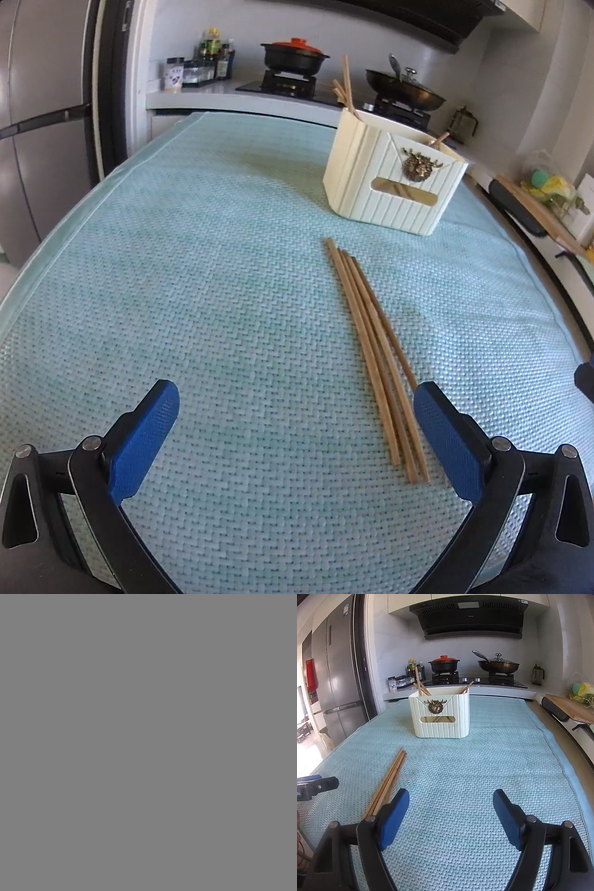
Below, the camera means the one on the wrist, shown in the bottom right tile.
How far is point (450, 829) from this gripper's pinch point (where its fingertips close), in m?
0.093

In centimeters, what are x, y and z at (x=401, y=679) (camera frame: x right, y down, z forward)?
(-34.3, -49.2, 96.8)

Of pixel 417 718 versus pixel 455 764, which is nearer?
pixel 455 764

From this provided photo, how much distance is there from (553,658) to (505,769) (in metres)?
1.035

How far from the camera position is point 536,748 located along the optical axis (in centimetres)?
31.6

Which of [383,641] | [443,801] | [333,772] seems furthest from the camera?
[383,641]

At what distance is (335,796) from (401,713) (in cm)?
47.7

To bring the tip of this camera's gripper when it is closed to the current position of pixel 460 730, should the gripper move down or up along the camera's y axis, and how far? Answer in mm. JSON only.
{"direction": "up", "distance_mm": 78}

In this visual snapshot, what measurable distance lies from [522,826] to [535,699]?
0.841 meters

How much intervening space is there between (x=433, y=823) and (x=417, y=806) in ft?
0.143

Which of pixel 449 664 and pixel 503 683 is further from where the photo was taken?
pixel 449 664

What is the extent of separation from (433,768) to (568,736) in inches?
18.58

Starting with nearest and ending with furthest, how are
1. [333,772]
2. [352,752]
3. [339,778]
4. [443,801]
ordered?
[443,801] → [339,778] → [333,772] → [352,752]

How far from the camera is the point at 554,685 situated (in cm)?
73.9

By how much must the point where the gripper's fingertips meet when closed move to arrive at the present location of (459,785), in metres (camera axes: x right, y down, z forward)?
(0.019, 0.033, 0.122)

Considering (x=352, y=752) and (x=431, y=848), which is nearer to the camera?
(x=431, y=848)

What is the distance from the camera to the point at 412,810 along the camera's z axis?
207mm

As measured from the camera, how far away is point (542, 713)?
0.537 m

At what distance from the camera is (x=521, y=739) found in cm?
35.9

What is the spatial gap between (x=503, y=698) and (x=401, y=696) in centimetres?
65.4

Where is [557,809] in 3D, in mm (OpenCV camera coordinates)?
(192, 112, 163)

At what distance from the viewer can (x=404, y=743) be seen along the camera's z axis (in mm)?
401

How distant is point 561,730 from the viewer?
0.395 metres

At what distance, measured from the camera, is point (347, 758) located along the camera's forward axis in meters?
0.361

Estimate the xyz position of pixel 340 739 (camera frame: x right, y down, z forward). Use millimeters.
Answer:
(-1173, -60, 1255)

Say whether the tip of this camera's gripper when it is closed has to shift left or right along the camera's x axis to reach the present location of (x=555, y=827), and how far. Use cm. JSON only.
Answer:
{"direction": "right", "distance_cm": 5.9}

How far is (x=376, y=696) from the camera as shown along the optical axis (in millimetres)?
864
